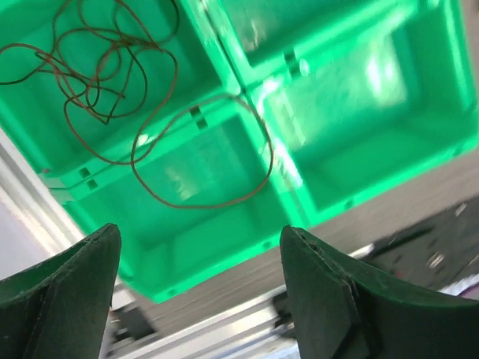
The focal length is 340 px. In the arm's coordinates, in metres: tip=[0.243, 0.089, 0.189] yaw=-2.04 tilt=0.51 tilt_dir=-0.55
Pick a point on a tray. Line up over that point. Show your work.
Tray: pixel (350, 102)
Where the gripper would land: (198, 140)
Error right in the picture: about 0.140 m
Error up in the picture: about 0.035 m
Picture right, in the arm's axes = (cos(yaw), sin(yaw)) = (cos(-2.04), sin(-2.04)) = (-0.452, -0.892)
Picture up, in the arm's axes = (-sin(yaw), cos(yaw)) = (0.892, -0.452)
Move = error right * picture right + error up * picture up = 0.140 * (-0.452, -0.892) + 0.035 * (0.892, -0.452) = (-0.032, -0.141) m
New position = tip + move = (0.243, 0.089) + (-0.032, -0.141) = (0.211, -0.052) m
Length of the move = sqrt((-0.032)^2 + (-0.141)^2) = 0.145 m
Lined up to begin with (within 0.02 m)? 0.145 >= 0.02, so no
